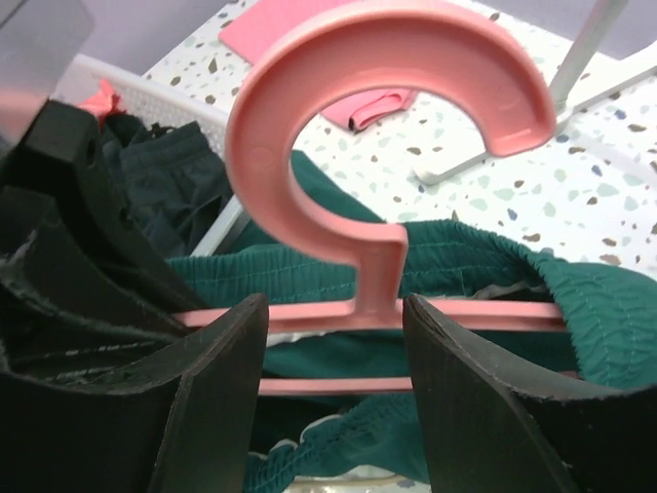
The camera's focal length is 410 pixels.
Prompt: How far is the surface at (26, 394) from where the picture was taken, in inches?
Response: 1.6 inches

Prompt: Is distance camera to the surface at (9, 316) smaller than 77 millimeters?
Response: no

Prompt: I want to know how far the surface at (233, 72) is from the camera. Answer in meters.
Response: 0.609 meters

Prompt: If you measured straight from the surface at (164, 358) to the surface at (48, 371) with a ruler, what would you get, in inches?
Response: 3.8 inches

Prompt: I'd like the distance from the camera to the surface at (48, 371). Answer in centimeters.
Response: 14.7 centimeters

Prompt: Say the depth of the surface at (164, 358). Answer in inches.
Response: 3.4 inches

